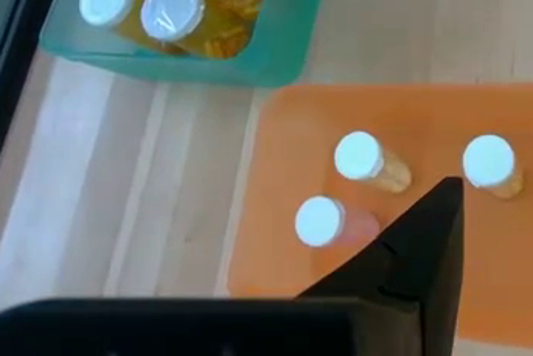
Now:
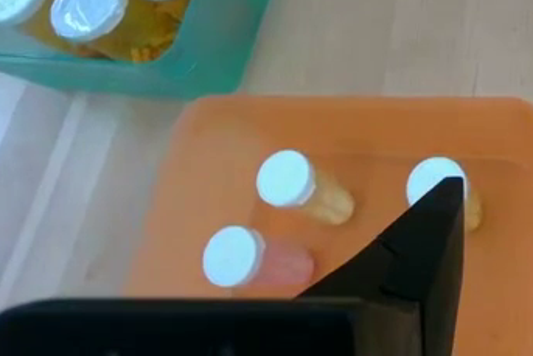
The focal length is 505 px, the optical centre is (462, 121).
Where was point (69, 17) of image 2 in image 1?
[158, 21]
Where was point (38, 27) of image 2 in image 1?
[131, 28]
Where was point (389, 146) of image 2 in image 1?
[440, 124]
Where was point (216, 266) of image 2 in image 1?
[307, 229]
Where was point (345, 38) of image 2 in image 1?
[394, 26]
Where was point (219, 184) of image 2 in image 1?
[297, 160]
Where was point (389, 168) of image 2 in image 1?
[443, 145]
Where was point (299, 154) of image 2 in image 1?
[368, 135]
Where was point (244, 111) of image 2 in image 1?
[317, 98]
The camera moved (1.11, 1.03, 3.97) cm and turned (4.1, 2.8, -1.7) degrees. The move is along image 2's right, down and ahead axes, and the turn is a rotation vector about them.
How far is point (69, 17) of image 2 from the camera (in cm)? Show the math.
In image 1: (158, 21)
Lens distortion: too large to triangulate
Estimated depth: about 29.5 cm
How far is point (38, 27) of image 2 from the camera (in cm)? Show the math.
In image 1: (131, 28)
Lens distortion: too large to triangulate
Estimated depth: about 31.0 cm
